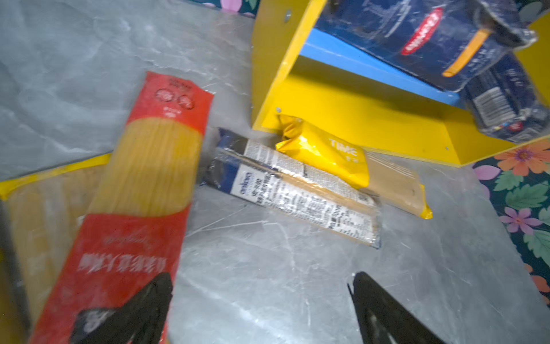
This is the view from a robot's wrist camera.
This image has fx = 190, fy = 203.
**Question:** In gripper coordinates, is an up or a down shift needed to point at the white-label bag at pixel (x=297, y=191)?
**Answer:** down

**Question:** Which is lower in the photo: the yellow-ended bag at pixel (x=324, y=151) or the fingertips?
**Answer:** the fingertips

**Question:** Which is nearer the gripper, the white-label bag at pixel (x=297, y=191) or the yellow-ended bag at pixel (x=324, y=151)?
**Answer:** the white-label bag

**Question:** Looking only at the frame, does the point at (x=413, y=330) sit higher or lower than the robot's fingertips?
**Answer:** lower

